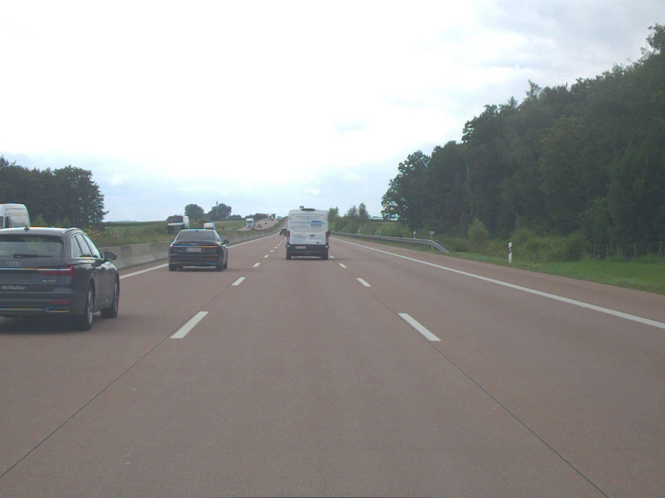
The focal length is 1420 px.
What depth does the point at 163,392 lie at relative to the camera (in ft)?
42.9

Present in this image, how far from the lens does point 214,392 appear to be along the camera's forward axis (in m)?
13.1

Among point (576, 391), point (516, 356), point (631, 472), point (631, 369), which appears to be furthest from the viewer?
point (516, 356)

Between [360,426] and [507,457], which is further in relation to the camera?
[360,426]

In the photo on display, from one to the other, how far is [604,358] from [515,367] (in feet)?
5.94

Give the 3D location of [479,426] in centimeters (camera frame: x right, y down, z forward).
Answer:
(115, 138, 1114)

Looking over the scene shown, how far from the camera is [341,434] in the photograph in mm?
10505

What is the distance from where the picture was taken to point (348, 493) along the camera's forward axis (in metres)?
8.28

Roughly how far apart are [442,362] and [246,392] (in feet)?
12.0

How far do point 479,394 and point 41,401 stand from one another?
156 inches

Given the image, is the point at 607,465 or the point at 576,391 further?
the point at 576,391

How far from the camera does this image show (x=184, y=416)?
11.5 meters

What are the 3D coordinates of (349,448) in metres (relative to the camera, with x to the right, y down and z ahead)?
(0.12, 1.37, 9.86)

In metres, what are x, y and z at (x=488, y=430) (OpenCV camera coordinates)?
(1.19, 1.38, 10.86)

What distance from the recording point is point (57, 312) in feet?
56.6

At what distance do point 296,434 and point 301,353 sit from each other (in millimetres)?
6656

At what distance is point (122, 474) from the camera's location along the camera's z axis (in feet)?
28.6

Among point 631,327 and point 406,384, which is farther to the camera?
point 631,327

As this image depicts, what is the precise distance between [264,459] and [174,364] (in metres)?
6.58

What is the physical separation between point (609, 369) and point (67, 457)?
25.8 feet

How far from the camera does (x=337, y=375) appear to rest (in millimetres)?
14695

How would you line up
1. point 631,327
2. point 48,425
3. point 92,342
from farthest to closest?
1. point 631,327
2. point 92,342
3. point 48,425

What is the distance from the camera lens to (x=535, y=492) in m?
8.31
